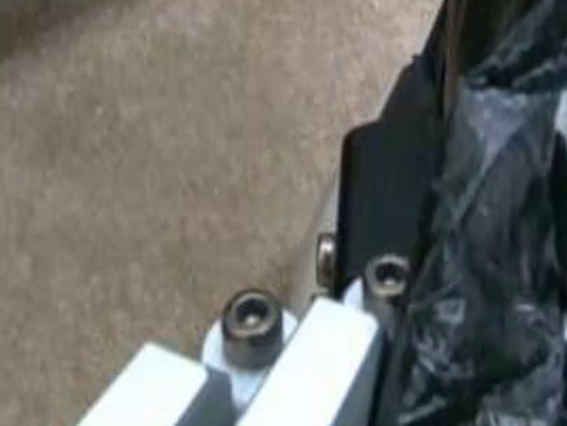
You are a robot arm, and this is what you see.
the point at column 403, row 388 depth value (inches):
3.4
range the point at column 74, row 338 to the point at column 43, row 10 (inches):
6.5
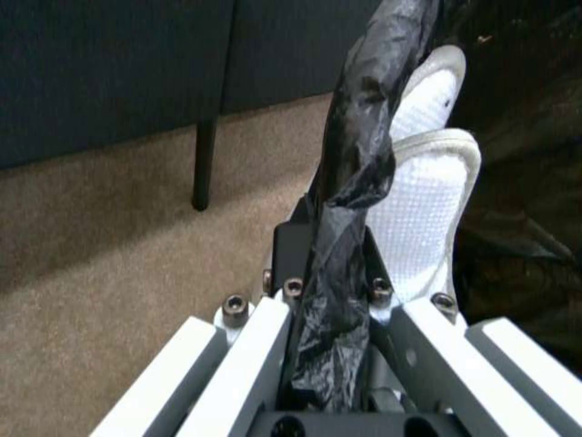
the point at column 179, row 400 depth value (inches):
2.6
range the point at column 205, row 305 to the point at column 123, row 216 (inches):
6.3
